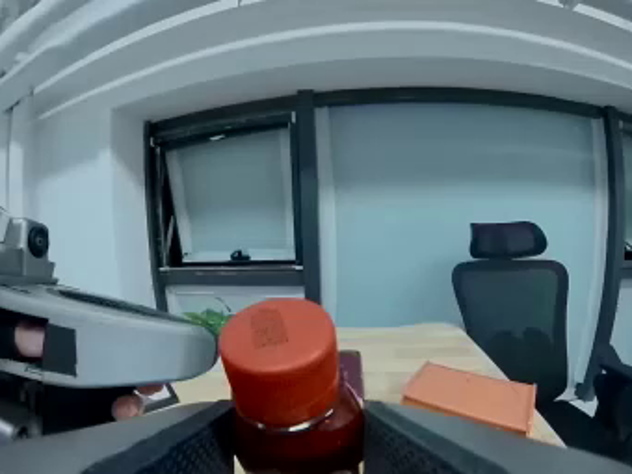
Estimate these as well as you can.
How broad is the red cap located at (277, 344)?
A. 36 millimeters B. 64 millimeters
A. 36 millimeters
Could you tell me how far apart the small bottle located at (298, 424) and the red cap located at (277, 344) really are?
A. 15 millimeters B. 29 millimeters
B. 29 millimeters
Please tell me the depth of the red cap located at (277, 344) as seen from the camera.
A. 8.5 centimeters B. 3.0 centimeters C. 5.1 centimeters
A. 8.5 centimeters
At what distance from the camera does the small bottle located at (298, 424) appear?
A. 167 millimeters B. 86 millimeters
B. 86 millimeters
